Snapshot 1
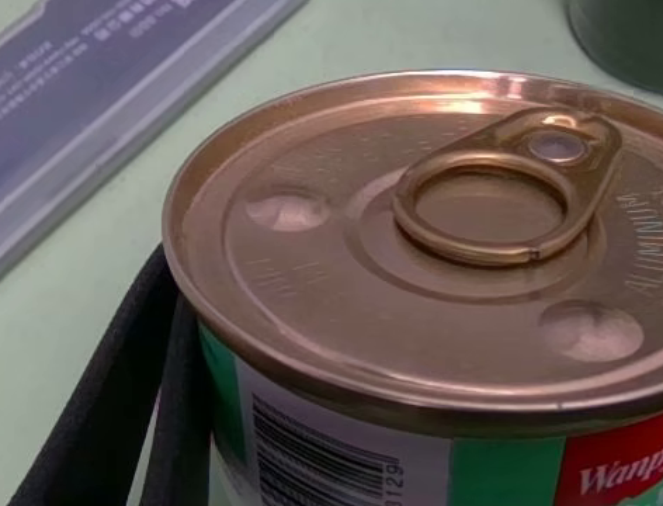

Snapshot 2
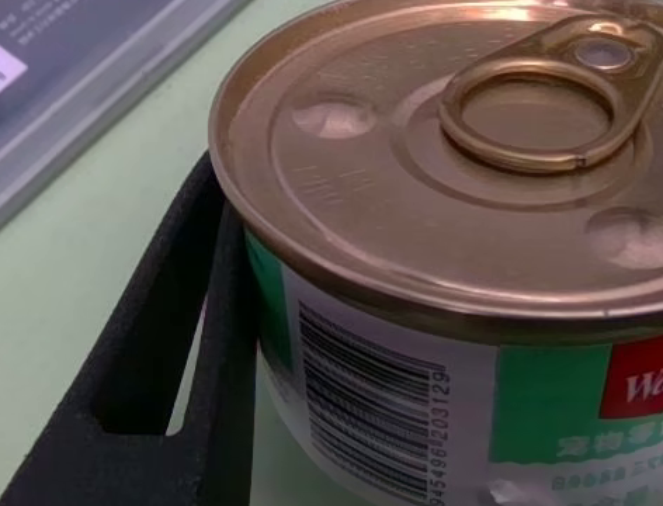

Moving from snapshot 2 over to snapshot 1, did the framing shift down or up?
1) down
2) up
2
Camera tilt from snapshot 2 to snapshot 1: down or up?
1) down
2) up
2
